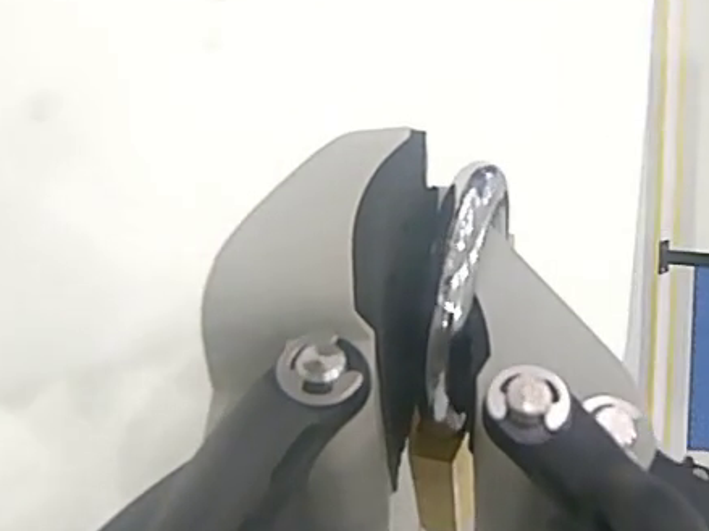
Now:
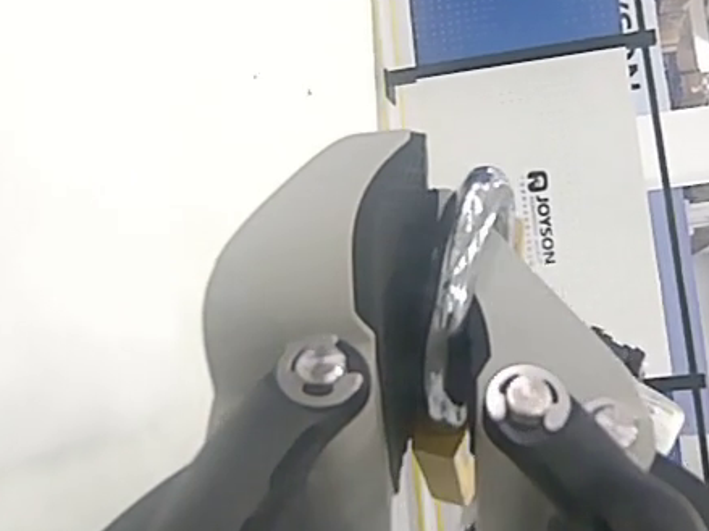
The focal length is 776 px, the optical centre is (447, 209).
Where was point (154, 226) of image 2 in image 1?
[417, 81]
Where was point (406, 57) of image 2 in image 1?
out of view
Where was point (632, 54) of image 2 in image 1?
out of view
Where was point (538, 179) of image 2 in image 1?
out of view
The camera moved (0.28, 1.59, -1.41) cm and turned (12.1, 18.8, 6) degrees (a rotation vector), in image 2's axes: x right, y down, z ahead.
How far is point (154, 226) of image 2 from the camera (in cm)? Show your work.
Same point in image 1: (417, 81)
Lens distortion: small
Corrected for the turn = (417, 81) rotated by (-12.1, -18.8, -6) degrees = (145, 262)
Disparity in y = 262 - 226 = 36 px
Pixels from centre = 262 - 209 = 53 px
Depth = (focal length * move down - pixels from centre * move ahead) / disparity = (776 * 1.59 - 53 * (-1.41)) / 36 = (1233.84 - (-74.73)) / 36 = 1308.57 / 36 = 36.3 cm
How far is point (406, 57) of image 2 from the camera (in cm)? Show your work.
Same point in image 1: out of view, so can't triangulate
Depth ≈ 344.1 cm
